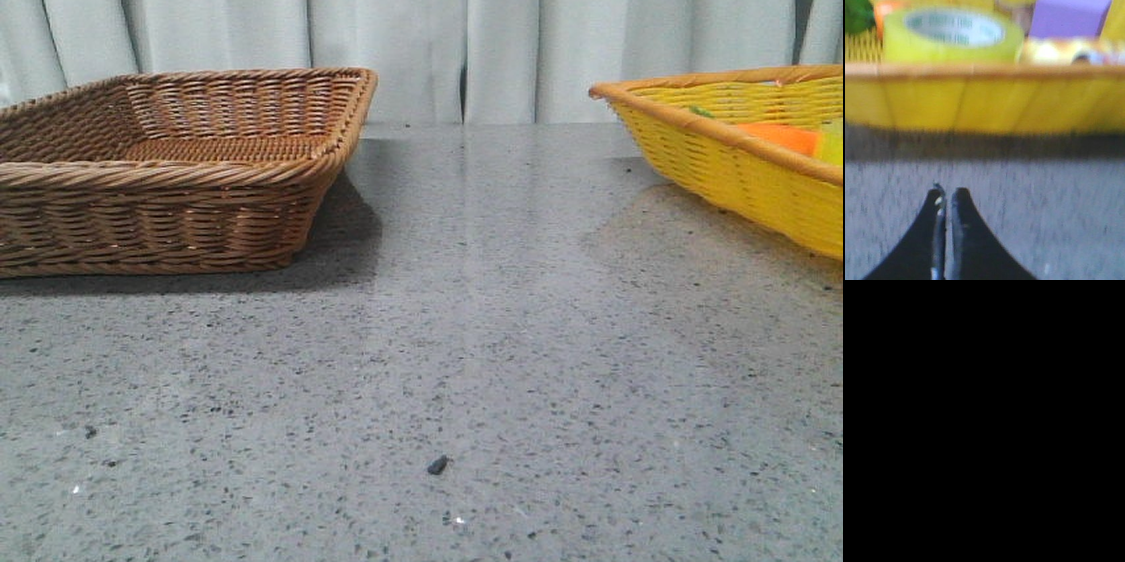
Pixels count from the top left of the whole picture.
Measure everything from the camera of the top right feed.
axial distance tip to the tape located at [953, 34]:
22 centimetres
Hand cam up/down from the tool axis for the tape located at [953, 34]:
up
fingertip-to-yellow basket located at [949, 99] distance:
9 centimetres
the tape located at [953, 34] L-R distance from jaws:
1 centimetre right
